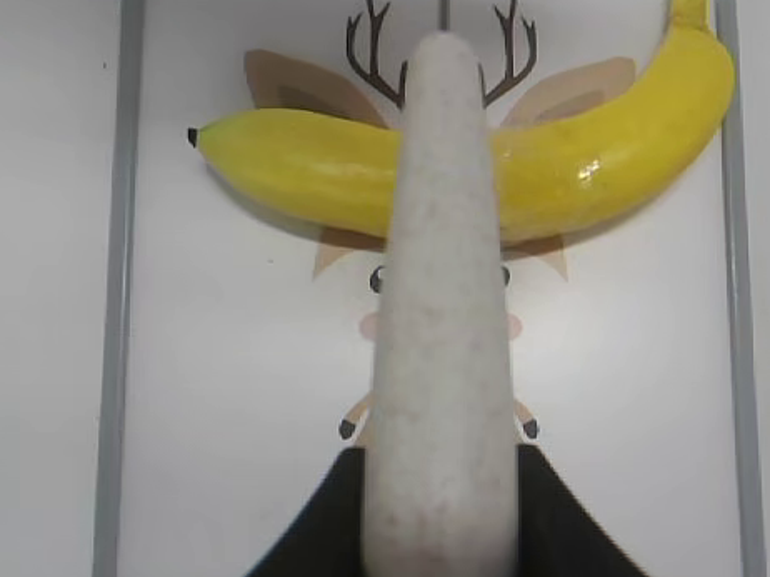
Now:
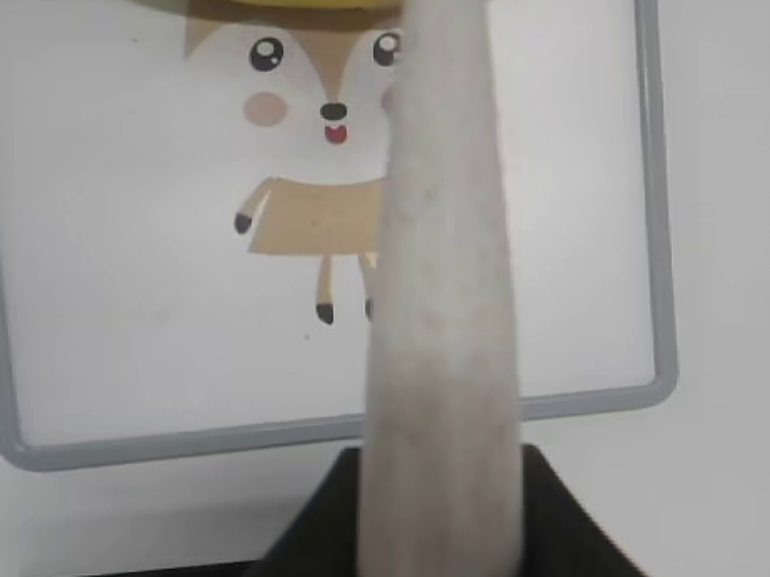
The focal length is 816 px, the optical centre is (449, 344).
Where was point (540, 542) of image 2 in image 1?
on the gripper
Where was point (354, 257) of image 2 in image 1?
hidden
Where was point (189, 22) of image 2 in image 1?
[320, 248]
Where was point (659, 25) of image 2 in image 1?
[750, 270]
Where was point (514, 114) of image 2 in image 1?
[609, 343]
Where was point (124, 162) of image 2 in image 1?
[247, 367]
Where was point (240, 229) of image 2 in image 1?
[344, 434]
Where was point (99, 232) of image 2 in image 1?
[215, 429]
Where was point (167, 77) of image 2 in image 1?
[295, 294]
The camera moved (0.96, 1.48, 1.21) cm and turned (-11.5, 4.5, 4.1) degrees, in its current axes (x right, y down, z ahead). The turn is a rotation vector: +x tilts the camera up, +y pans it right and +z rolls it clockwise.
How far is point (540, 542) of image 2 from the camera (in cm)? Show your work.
Same point in image 1: it moves with the camera, so can't triangulate
Estimated depth ≈ 9.0 cm
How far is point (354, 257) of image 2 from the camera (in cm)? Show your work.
Same point in image 1: hidden, so can't triangulate
Estimated depth ≈ 26.4 cm
